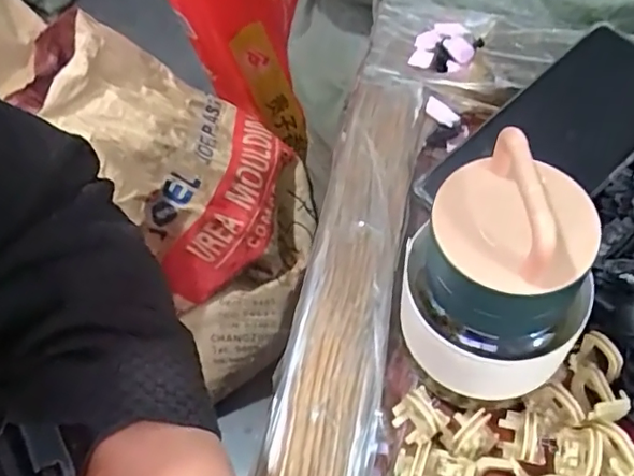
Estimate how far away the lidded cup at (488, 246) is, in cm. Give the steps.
Edges: (506, 126), (506, 401)
True size ~ 10.9 cm
Size in pixels = 401 - 126 = 275 px
Focal length ~ 600 px
Depth = focal length * true size / size in pixels = 600 * 10.9 / 275 = 23.8 cm
